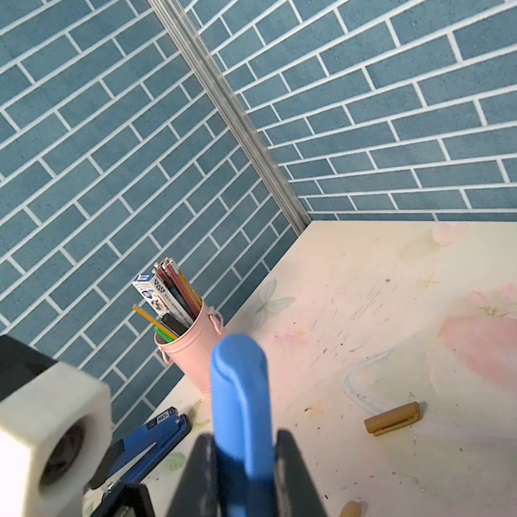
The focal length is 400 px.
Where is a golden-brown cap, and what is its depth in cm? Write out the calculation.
Location: (392, 418)
Edge pixels: (366, 429), (422, 409)
Span in the image = √((422 - 366)² + (429 - 409)²) = 59 px
True span ≈ 5.9 cm
Distance = focal length × true span / span in the image = 400 × 5.9 / 59 = 40.0 cm
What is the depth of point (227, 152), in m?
0.817
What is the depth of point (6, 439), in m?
0.099
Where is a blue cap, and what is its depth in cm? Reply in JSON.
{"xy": [239, 392], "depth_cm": 8.2}
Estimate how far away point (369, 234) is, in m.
0.696
